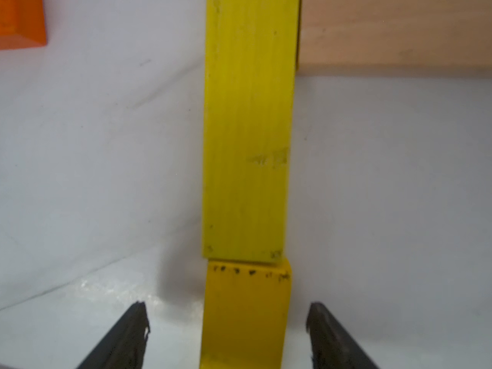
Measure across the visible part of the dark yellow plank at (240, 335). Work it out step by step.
True span: about 2.9 cm
Edge pixels: (202, 332), (284, 339)
Span in the image = sqrt((284 - 202)^2 + (339 - 332)^2) = 82 px
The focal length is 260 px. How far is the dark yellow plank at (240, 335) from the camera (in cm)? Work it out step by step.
Depth = focal length * true span / span in the image = 260 * 2.9 / 82 = 9.2 cm
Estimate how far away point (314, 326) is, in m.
0.086
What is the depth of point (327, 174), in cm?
9.5
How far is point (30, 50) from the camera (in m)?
0.096
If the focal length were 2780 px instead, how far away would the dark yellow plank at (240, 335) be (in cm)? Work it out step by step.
Depth = focal length * true span / span in the image = 2780 * 2.9 / 82 = 98.3 cm
